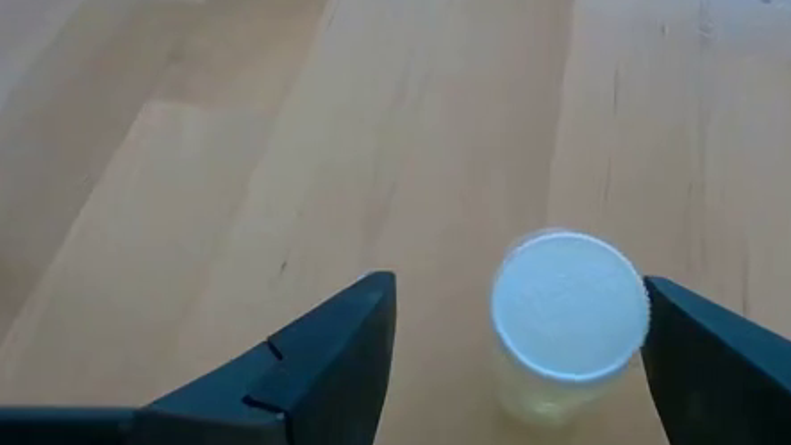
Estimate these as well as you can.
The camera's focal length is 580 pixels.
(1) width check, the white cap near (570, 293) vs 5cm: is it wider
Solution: No
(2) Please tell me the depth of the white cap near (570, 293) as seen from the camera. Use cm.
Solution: 9.7
